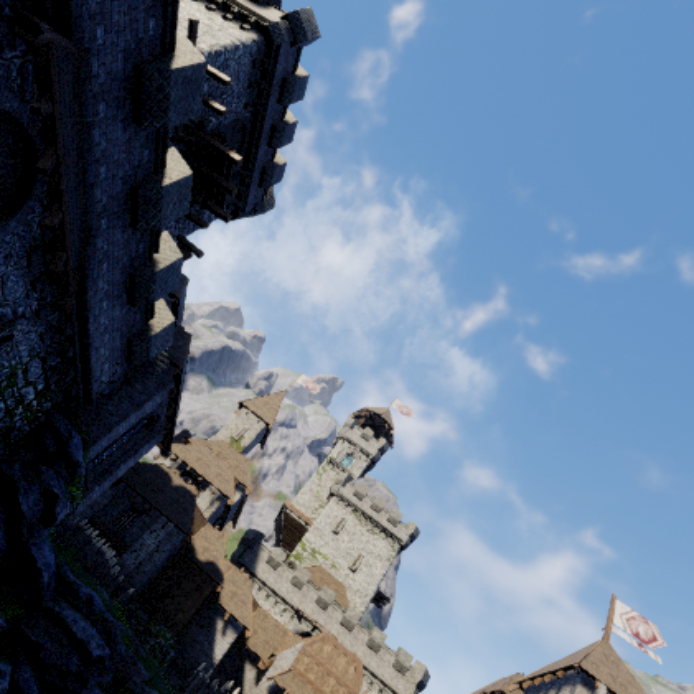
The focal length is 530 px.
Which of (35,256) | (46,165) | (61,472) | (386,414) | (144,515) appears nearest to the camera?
(46,165)

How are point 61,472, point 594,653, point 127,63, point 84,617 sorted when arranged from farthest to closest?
point 594,653 > point 84,617 > point 61,472 > point 127,63

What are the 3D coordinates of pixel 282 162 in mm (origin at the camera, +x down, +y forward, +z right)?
(-10845, 31019, -3884)

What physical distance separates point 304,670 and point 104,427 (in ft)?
74.0

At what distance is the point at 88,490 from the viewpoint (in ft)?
73.4

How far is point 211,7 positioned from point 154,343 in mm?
16664

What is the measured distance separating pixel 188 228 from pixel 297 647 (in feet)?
88.7

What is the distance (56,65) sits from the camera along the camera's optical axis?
8.87 m

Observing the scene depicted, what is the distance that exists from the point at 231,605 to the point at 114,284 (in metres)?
26.6

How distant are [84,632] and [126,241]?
14520 millimetres

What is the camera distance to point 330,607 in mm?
50343

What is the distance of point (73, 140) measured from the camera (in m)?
10.5

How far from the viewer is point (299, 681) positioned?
1276 inches

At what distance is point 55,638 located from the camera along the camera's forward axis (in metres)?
18.3

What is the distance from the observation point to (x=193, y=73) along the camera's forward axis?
12101 millimetres

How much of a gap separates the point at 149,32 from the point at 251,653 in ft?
121

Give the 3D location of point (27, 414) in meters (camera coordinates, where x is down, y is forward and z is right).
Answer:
(2.10, 15.80, -9.96)

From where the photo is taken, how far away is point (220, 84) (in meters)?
23.5

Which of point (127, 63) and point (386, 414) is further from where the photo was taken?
point (386, 414)

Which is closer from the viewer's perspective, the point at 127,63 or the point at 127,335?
the point at 127,63

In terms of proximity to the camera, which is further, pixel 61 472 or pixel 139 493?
pixel 139 493

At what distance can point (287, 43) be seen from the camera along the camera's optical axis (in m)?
25.3

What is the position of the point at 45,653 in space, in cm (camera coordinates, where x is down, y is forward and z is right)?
(1088, 1795, -1074)
